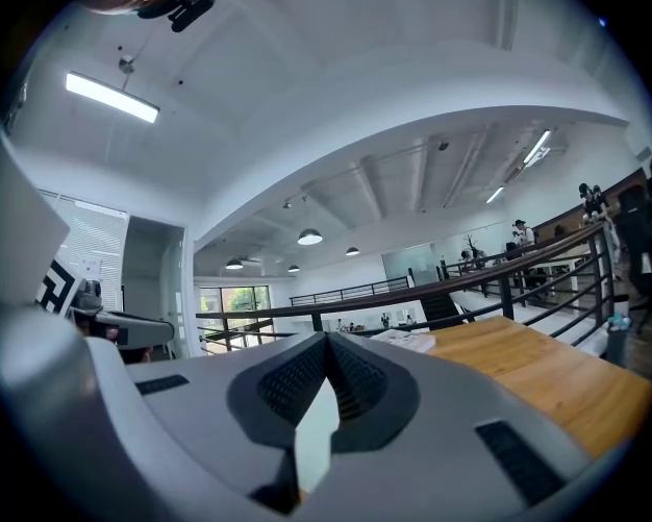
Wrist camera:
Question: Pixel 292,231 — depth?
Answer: 228.0 in

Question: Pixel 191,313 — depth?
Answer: 71.2 in

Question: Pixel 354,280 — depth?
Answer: 276.3 in

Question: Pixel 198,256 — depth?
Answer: 172.9 in

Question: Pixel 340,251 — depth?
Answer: 286.5 in

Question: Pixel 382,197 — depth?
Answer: 191.0 in

